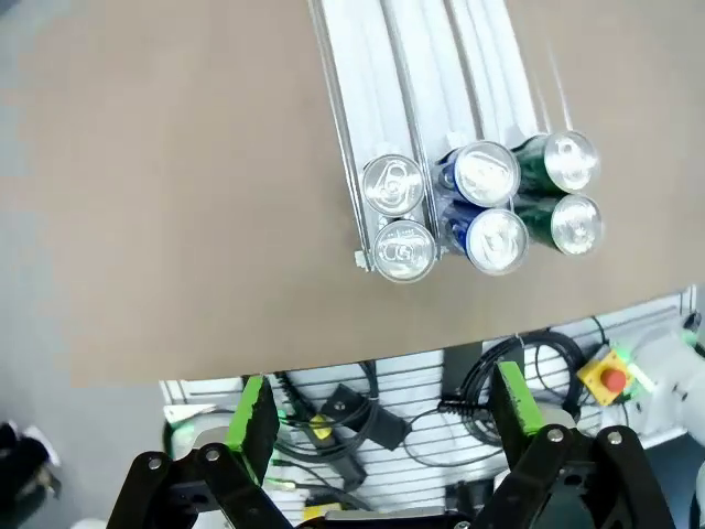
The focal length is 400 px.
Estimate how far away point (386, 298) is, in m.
0.461
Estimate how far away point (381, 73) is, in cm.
40.4
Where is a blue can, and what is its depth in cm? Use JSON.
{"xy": [490, 236], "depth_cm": 29.7}
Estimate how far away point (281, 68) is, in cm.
41.5
